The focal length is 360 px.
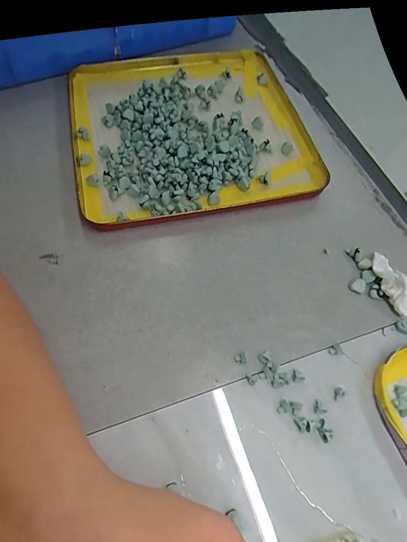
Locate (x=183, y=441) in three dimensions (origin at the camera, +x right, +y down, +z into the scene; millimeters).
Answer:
(-13, 116, 247)

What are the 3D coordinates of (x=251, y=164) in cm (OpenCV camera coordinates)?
(4.8, -10.6, 36.1)

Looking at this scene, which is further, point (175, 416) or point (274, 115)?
point (274, 115)

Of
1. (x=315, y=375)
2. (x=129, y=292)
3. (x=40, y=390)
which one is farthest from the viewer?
(x=129, y=292)

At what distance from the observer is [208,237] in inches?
12.91

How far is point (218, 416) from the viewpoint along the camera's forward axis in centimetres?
25.5

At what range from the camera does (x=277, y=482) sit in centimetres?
23.8

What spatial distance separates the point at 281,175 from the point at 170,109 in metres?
0.140

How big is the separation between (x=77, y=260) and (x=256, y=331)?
0.164 meters

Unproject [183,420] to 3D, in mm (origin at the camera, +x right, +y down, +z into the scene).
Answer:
(-14, 105, 254)

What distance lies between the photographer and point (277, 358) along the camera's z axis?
275mm

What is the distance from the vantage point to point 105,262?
31.3 cm

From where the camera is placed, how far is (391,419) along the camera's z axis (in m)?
0.251

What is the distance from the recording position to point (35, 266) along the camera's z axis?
311 mm

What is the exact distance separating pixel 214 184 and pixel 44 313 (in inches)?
7.44

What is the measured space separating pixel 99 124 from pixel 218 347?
0.871ft

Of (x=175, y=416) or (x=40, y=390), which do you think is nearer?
(x=40, y=390)

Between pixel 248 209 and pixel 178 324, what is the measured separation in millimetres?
129

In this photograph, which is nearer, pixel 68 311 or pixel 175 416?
pixel 175 416

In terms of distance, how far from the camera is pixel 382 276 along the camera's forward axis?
0.986ft

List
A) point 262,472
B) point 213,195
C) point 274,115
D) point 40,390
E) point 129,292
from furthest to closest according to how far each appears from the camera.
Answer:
1. point 274,115
2. point 213,195
3. point 129,292
4. point 262,472
5. point 40,390

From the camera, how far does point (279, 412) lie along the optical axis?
25.9 cm

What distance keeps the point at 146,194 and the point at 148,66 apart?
201 mm
